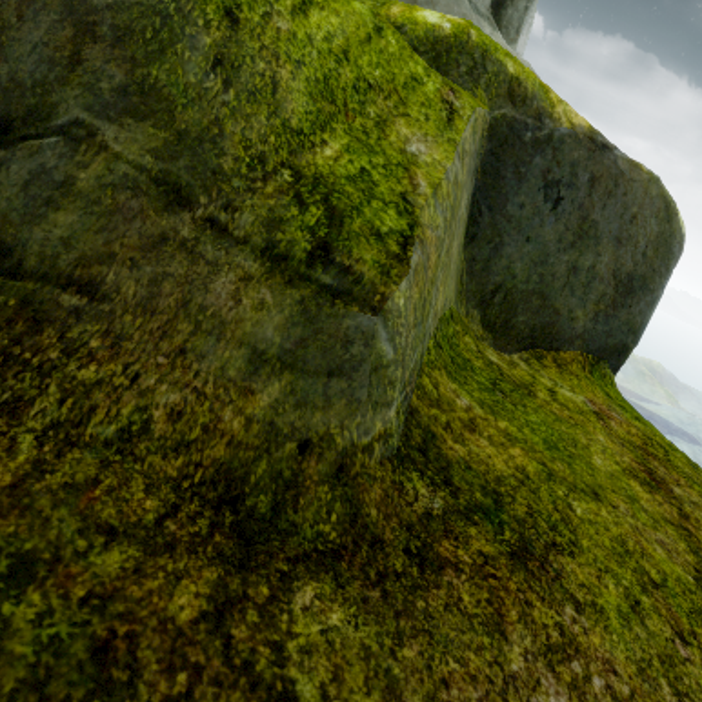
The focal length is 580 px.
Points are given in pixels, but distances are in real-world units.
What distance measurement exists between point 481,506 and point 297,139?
0.92m

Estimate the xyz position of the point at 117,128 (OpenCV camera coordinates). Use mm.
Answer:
(-465, -446, 1114)

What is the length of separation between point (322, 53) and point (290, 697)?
1.35 metres

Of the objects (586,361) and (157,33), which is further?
(586,361)

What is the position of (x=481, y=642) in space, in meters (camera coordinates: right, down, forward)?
(0.22, 0.47, 1.04)

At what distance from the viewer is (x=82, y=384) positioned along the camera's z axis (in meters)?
0.98

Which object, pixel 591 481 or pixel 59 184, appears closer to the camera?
pixel 59 184

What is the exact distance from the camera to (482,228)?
96.0 inches

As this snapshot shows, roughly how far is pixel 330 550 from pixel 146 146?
835mm

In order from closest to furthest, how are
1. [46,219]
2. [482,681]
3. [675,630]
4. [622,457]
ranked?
[482,681] < [46,219] < [675,630] < [622,457]

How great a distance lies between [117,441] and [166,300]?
0.83ft

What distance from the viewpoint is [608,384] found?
3046mm

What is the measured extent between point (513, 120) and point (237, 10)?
1432 mm

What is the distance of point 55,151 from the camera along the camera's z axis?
1092 millimetres

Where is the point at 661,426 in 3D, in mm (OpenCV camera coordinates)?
(31220, 7215, 59697)

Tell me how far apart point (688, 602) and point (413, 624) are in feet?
2.80

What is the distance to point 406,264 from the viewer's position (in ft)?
3.99

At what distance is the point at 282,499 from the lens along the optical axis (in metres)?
1.05

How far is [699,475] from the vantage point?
8.72ft

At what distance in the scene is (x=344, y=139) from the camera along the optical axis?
1385 millimetres

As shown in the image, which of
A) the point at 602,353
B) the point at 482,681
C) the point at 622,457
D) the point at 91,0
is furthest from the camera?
the point at 602,353

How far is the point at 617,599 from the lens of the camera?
1.30 m

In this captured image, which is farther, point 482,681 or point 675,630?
point 675,630
